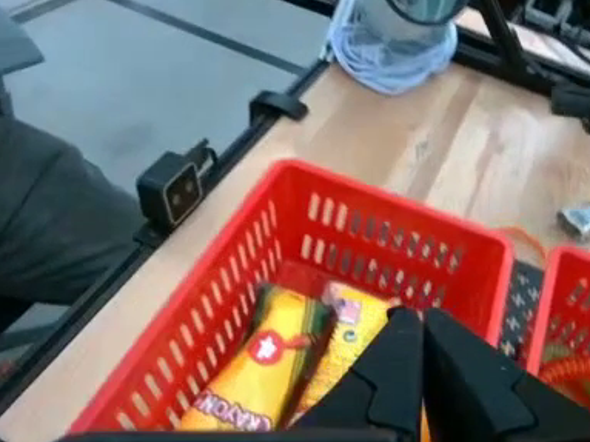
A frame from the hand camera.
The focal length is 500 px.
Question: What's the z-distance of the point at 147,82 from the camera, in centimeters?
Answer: Around 194.2 centimeters.

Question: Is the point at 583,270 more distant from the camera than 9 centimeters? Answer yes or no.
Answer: Yes.

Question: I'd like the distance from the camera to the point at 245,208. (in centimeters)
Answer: Around 21.6 centimeters.

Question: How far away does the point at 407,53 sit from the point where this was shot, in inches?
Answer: Around 23.8 inches.

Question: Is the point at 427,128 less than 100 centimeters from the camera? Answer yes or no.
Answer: Yes.

